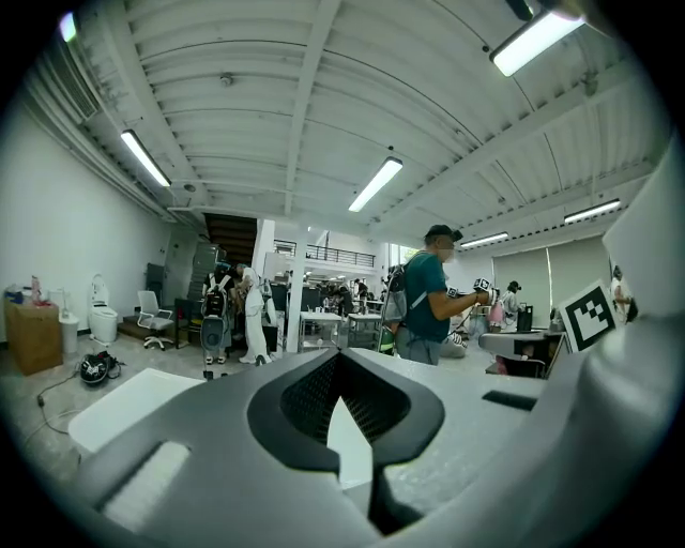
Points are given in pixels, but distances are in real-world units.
direct distance pixel 445,234–pixel 434,353	76 cm
pixel 412,178 depth value	200 cm
est. distance pixel 422,214 to pixel 341,161	199 cm
pixel 445,234 distance to camera	97 cm
pixel 341,161/pixel 422,214 closer to camera	pixel 341,161
